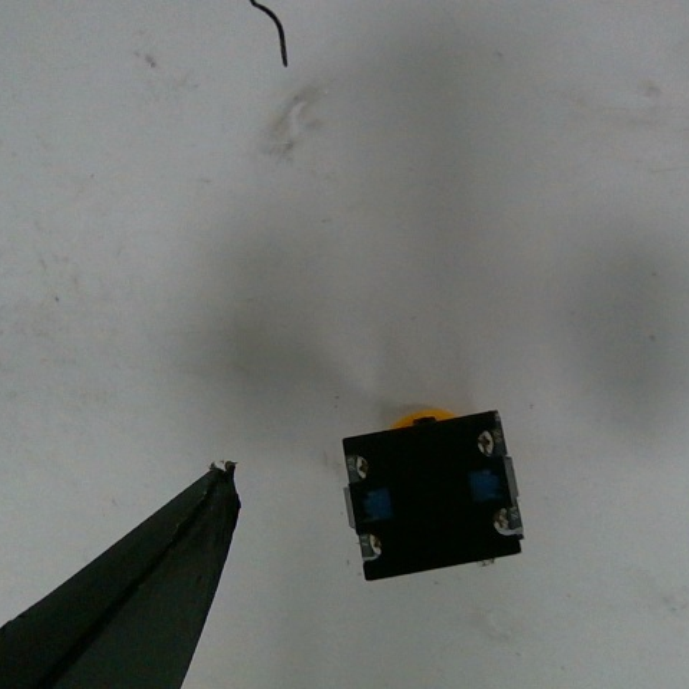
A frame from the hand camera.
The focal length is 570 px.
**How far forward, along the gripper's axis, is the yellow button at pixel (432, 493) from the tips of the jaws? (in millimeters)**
10 millimeters

